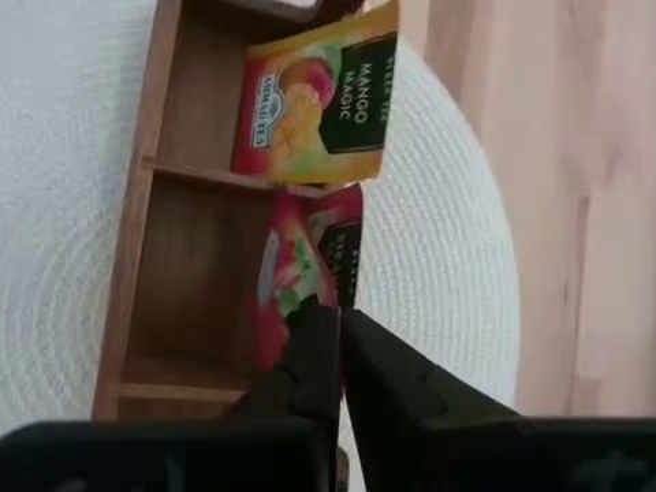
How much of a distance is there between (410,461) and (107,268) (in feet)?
0.504

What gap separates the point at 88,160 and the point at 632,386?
337 mm

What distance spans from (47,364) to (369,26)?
17.6 cm

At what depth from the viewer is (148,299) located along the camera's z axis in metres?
0.180

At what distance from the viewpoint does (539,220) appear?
27.0 cm

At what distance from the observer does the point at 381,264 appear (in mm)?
229

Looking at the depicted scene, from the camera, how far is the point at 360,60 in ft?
0.532

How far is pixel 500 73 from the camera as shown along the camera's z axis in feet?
0.869

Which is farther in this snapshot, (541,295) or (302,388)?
(541,295)

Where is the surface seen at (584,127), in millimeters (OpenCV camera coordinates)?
(159, -74, 287)

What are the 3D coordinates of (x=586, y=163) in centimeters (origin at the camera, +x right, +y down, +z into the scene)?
(16.0, -5.2, 28.7)

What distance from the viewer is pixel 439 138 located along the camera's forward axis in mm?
244

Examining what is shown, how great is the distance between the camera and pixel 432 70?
0.247 meters

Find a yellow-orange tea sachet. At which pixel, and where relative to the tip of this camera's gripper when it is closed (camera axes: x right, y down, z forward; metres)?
(323, 111), offset (-0.005, -0.070, 0.058)

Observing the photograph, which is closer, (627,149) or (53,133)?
(53,133)

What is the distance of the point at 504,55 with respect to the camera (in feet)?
0.874

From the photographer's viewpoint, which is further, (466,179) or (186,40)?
(466,179)

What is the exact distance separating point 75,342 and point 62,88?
105mm
